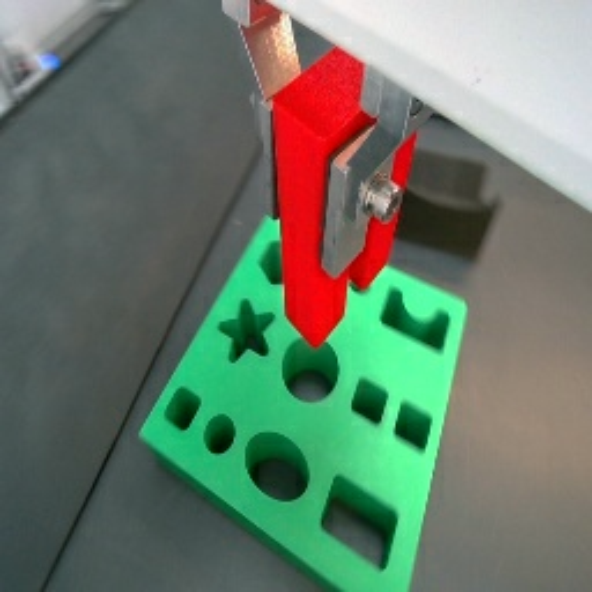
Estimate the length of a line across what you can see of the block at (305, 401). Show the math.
Physical span: about 22.9 cm
Edges: (188, 347), (433, 461)
Span in pixels = sqrt((433 - 188)^2 + (461 - 347)^2) = 270 px
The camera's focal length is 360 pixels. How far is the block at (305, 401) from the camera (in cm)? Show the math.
Distance from the camera = focal length * physical span / span in pixels = 360 * 22.9 / 270 = 30.5 cm
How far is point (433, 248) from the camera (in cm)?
46.2
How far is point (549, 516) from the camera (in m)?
0.313
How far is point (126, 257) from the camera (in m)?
0.389
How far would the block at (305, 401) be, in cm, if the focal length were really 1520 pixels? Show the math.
Distance from the camera = focal length * physical span / span in pixels = 1520 * 22.9 / 270 = 128.9 cm
